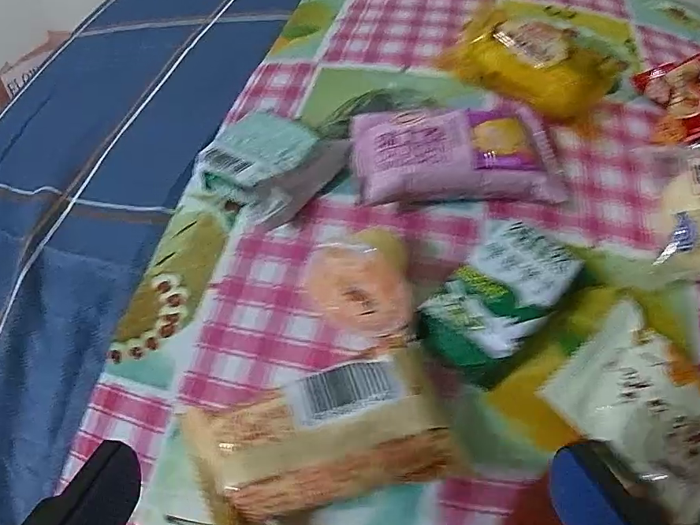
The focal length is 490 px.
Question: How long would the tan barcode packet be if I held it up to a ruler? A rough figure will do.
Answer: 93 mm

